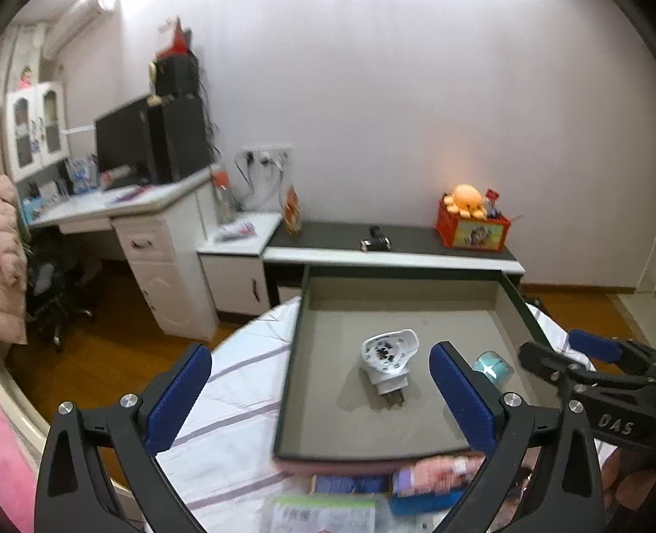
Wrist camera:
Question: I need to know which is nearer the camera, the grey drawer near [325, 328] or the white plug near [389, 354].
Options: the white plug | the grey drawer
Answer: the white plug

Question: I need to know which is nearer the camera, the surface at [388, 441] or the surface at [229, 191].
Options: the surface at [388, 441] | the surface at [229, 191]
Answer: the surface at [388, 441]

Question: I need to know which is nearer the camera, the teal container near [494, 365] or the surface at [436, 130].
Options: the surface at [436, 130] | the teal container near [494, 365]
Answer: the teal container near [494, 365]

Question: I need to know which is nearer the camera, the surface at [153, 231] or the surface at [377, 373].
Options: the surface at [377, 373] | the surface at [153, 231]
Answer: the surface at [377, 373]

